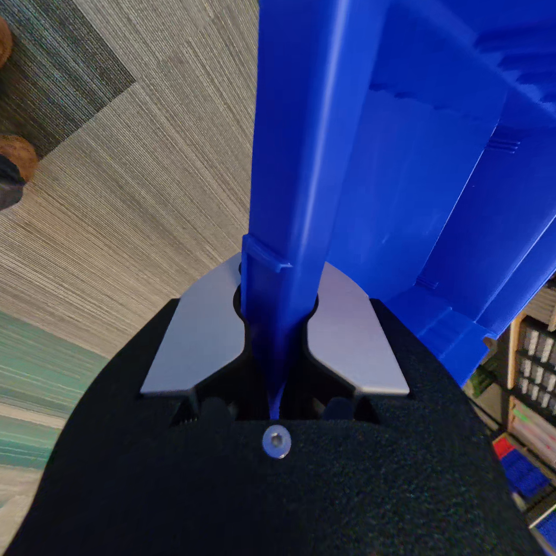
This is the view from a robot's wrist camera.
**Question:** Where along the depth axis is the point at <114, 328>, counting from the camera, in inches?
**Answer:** Around 43.1 in.

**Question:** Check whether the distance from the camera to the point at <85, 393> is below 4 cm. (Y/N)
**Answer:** N.

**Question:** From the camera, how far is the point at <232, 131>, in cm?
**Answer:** 90.8 cm, roughly.

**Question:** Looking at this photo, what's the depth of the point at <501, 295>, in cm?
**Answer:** Roughly 25.9 cm from the viewpoint.

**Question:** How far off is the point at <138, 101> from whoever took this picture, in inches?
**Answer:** I'd say 30.3 in.

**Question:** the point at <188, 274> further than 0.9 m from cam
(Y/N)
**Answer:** Y.

